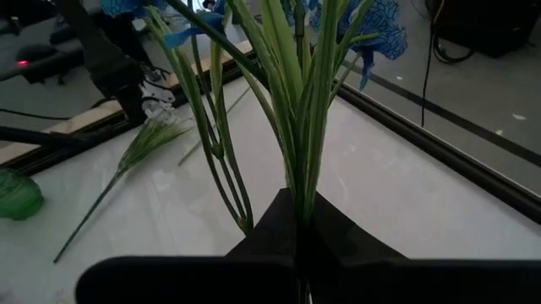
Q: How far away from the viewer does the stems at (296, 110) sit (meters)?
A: 0.091 m.
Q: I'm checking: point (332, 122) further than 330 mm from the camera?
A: Yes.
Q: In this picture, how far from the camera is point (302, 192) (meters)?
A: 0.093 m.
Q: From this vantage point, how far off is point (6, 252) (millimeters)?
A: 434 mm.
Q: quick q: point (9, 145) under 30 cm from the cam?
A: No.
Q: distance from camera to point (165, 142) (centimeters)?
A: 53.3 cm.
